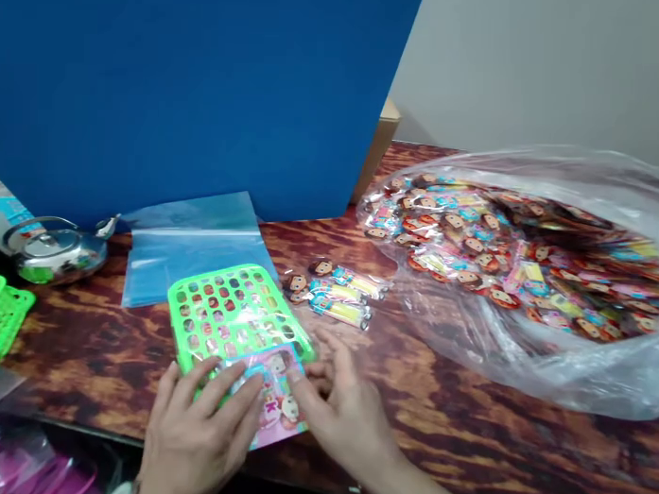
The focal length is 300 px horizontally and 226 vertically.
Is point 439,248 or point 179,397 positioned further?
point 439,248

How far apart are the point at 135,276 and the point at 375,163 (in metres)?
0.542

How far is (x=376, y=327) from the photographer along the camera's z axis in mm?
512

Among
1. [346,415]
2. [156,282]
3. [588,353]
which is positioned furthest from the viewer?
[156,282]

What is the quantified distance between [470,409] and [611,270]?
1.469 feet

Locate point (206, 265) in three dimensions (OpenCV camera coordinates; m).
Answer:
(-0.230, 0.045, 0.536)

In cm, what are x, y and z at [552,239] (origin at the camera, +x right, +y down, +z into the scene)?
(45.0, -2.6, 68.2)

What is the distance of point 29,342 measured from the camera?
39.9 cm

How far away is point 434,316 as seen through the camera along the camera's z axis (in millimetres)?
547

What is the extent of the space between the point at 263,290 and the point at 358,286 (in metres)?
0.203

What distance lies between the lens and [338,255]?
0.616 meters

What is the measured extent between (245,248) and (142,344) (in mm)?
267

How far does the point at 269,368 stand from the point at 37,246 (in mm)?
435

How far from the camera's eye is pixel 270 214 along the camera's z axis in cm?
64.6

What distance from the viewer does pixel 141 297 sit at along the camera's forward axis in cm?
47.0

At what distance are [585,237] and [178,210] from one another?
2.592 feet

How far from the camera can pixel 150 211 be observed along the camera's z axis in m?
0.546

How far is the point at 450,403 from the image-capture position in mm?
455

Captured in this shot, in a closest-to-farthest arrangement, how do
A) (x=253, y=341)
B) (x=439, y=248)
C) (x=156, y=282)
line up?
(x=253, y=341) → (x=156, y=282) → (x=439, y=248)

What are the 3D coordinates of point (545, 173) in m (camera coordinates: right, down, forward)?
(0.459, -0.215, 0.690)

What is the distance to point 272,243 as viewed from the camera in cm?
61.4

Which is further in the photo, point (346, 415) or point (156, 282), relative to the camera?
point (156, 282)

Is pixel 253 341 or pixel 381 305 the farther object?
pixel 381 305
